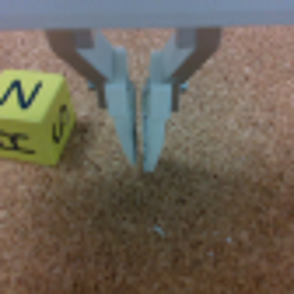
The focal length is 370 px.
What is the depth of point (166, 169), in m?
0.194
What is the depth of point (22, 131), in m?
0.177
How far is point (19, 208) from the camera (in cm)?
18.0
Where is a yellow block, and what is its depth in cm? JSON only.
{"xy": [29, 113], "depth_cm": 17.4}
